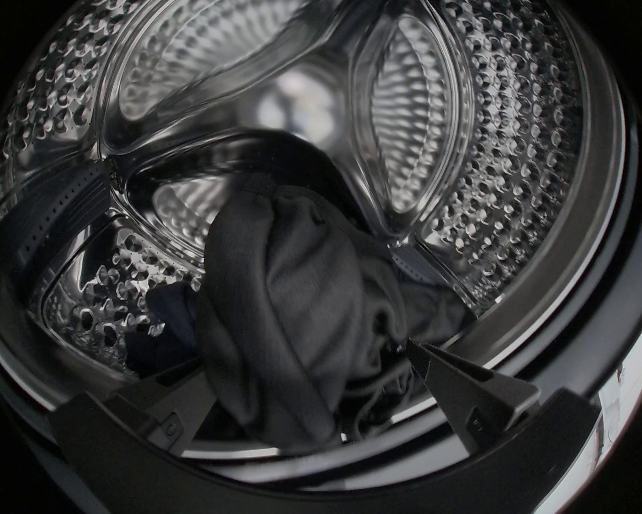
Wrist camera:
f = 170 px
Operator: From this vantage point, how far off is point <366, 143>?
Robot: roughly 6.4 inches
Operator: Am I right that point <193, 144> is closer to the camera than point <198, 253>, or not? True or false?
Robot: true
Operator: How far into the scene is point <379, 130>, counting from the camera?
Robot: roughly 6.2 inches
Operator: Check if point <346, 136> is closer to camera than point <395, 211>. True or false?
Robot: true
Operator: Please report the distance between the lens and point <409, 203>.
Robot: roughly 9.9 inches
